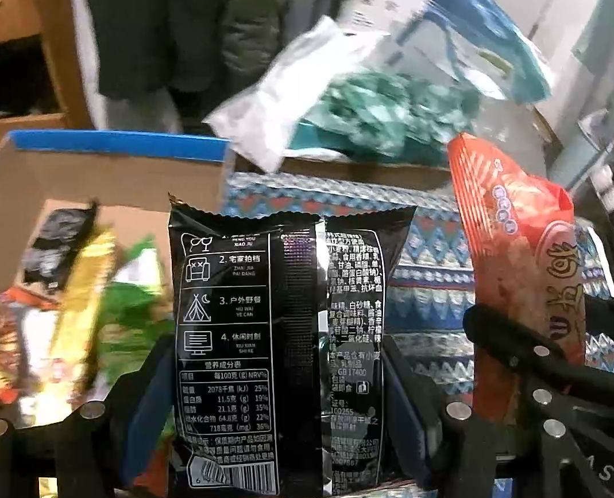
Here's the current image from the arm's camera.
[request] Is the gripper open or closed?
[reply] Partly open, closed around an item.
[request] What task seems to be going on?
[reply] Packaged snacks seem to be being moved into or out of a cardboard box.
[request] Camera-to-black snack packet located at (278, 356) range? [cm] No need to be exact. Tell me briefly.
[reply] 10 centimeters, roughly.
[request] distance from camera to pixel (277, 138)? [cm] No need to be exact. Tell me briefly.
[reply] That's 48 centimeters.
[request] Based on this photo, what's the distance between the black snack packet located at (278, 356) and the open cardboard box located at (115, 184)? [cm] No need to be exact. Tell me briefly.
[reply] Close to 29 centimeters.
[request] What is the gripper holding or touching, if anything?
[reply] It is holding a black packet with white printing on it.
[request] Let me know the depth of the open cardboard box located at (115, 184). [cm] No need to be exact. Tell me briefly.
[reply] It's roughly 31 centimeters from the lens.
